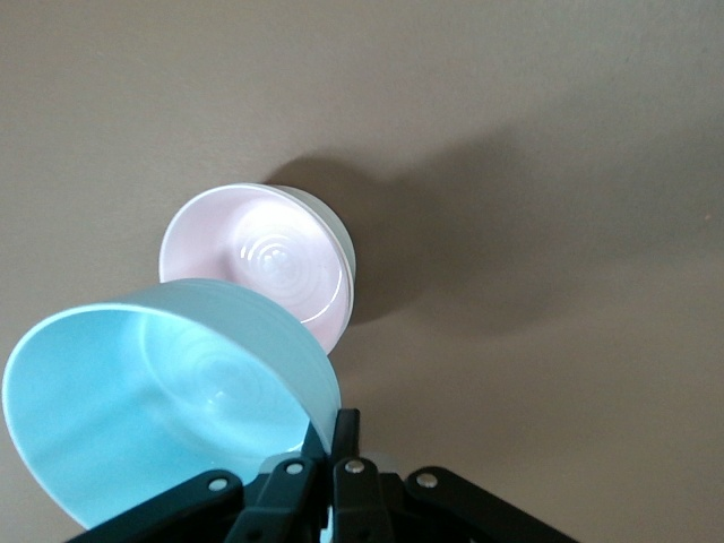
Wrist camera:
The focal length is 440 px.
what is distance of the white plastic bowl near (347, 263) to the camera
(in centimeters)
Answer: I'd estimate 24 centimeters.
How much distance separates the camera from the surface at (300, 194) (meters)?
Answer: The camera is 0.26 meters from the surface at (300, 194).
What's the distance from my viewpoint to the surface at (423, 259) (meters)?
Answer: 0.28 meters from the camera.
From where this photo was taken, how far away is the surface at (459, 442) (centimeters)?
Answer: It's roughly 33 centimeters from the lens.
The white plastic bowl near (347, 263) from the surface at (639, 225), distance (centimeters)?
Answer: Around 16 centimeters, point to point.
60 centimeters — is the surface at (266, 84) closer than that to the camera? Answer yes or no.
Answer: yes
